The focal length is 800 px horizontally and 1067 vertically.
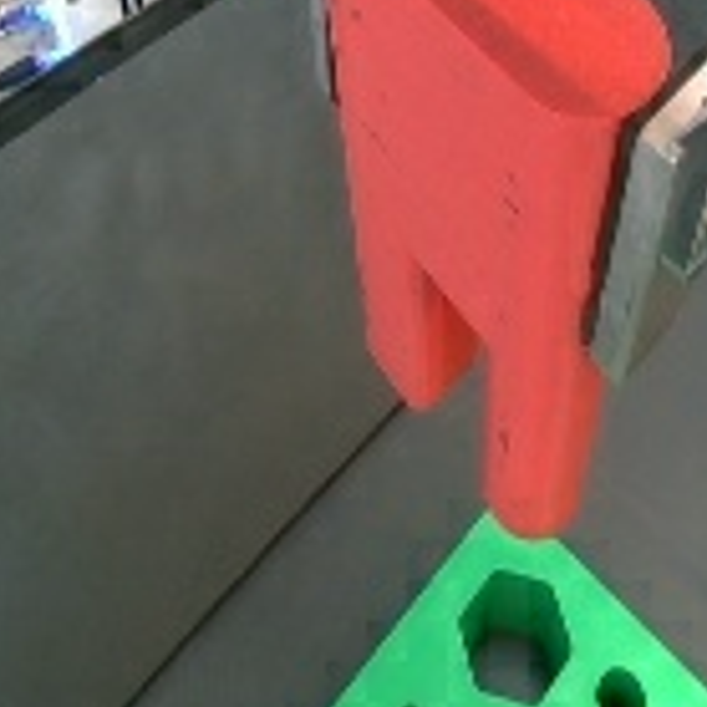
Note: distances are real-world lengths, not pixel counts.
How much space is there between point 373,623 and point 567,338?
1.041 feet

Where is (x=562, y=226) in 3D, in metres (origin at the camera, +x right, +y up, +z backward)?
(0.032, 0.015, -0.120)

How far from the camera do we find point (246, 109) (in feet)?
1.488

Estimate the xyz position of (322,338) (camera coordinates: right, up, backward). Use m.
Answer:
(-0.017, 0.007, -0.473)

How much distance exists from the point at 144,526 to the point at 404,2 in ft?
1.110

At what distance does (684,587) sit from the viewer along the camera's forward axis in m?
0.426

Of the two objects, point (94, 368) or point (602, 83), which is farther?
point (94, 368)

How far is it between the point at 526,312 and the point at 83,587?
332 millimetres

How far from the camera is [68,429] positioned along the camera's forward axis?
0.409 m

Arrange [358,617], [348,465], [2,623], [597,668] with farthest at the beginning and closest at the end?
[348,465] → [358,617] → [2,623] → [597,668]

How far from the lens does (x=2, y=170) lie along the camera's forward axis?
39.8 centimetres

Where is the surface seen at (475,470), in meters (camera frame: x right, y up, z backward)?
(0.074, -0.053, -0.476)

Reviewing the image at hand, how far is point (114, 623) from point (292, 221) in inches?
7.38

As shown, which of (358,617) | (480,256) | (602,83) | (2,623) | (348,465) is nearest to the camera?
(602,83)

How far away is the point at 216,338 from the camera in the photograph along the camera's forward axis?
444mm

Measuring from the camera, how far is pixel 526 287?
0.133 metres

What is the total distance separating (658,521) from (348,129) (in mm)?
350

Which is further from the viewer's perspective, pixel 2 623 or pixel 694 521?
pixel 694 521

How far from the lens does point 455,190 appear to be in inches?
5.45

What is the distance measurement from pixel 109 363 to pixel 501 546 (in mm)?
210

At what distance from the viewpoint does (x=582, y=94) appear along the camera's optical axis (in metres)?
0.108

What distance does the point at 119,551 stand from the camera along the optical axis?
0.419 metres

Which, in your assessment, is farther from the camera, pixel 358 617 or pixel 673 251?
pixel 358 617
